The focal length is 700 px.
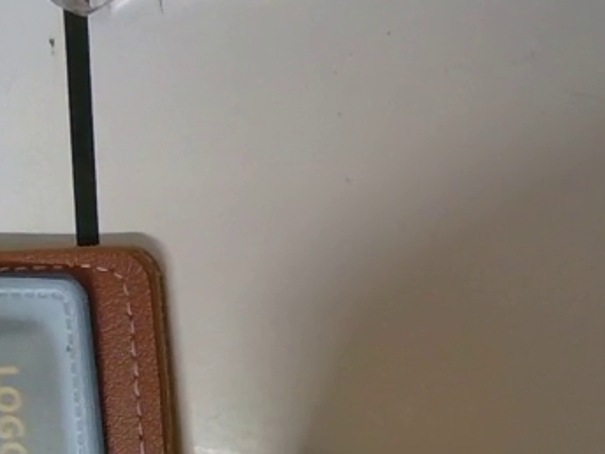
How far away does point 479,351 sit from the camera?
0.083 m

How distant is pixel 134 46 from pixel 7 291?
0.128 ft

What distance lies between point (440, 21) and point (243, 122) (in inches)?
1.06

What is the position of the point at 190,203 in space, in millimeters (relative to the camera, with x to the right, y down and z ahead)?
(-15, -3, 94)

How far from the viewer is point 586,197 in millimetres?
78

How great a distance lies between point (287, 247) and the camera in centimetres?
9.0

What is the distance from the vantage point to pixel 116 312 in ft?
0.309

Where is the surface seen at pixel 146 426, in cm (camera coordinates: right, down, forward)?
(-2.2, 2.8, 9.4)

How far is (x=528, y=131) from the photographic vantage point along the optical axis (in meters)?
0.079

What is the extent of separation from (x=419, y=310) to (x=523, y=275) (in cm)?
1.3

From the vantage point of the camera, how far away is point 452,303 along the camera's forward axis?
8.4cm

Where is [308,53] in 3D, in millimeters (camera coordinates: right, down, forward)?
(1, -21, 86)

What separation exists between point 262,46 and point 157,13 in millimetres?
16

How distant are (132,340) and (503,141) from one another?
54mm

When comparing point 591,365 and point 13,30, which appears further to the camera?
point 13,30

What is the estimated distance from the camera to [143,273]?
93mm

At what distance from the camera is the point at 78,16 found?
0.316 ft

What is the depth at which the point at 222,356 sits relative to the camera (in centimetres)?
9.4

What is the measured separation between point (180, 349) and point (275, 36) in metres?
0.044

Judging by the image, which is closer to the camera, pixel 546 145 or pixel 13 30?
pixel 546 145
